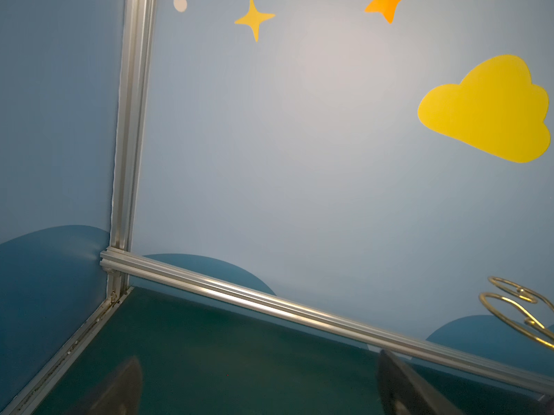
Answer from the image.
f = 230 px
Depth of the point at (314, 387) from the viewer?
437 millimeters
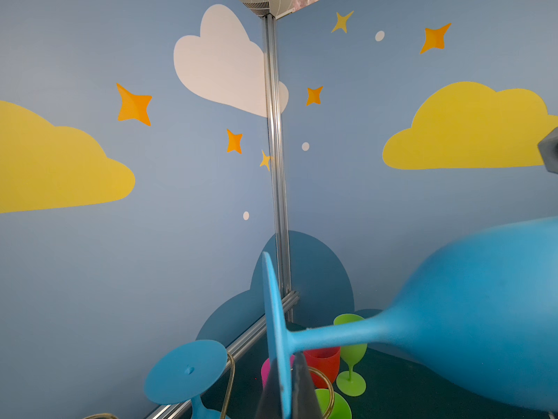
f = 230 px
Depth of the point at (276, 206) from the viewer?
826 millimeters
